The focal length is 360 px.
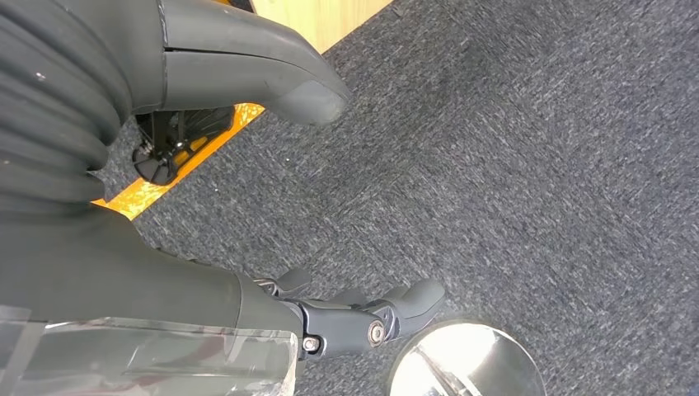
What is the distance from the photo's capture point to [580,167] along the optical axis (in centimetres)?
73.5

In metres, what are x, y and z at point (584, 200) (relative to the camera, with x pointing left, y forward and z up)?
(-0.488, 0.725, 0.005)

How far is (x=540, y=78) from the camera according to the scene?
75.9 cm

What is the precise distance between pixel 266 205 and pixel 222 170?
11.9 cm

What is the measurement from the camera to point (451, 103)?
75.5 cm

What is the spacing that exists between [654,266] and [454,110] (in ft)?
1.675

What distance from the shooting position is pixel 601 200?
725 millimetres

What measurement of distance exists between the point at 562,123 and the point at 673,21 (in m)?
0.349

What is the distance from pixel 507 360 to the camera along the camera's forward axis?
68.9 centimetres

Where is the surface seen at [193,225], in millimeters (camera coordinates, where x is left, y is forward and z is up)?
(314, 721, -46)

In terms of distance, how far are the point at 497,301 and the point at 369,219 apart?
302 mm

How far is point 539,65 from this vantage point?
76.2cm

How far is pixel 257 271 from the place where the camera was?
0.714 metres

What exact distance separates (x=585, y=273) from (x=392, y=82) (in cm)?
55.4

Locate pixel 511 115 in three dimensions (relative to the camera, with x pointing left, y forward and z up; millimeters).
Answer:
(-348, 751, 187)

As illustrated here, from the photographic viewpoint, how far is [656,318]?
0.696m

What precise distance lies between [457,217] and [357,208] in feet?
0.678

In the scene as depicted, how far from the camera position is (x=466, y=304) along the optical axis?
0.704m
